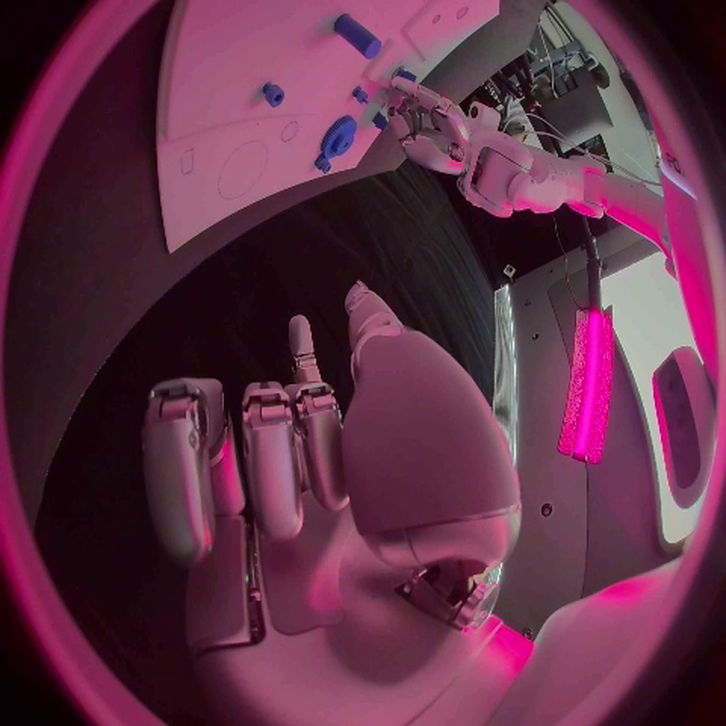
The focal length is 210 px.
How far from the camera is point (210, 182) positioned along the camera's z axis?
0.133 m

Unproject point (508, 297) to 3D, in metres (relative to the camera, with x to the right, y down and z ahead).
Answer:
(1.984, -0.684, 2.194)

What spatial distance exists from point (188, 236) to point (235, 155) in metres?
0.085

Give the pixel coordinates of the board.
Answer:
(242,91)

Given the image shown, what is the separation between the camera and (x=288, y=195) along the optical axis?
28.1 centimetres

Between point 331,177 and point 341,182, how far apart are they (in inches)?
2.41

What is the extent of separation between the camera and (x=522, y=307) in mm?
1923

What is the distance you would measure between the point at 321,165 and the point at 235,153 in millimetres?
158

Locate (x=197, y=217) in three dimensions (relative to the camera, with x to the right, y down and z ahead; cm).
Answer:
(-16.3, -11.9, 15.0)

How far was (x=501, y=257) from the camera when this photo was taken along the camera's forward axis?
222.8 cm

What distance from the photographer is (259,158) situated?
16.0 centimetres

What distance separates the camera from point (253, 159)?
0.509 feet

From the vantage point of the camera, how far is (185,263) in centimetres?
18.9

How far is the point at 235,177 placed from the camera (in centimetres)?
15.5
